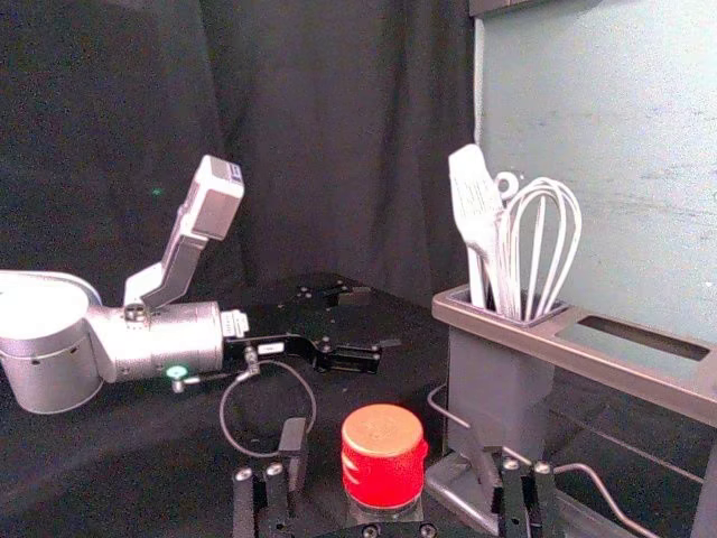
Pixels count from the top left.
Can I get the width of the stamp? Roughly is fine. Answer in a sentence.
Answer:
I don't see any stamp in this image.
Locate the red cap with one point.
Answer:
(384,456)
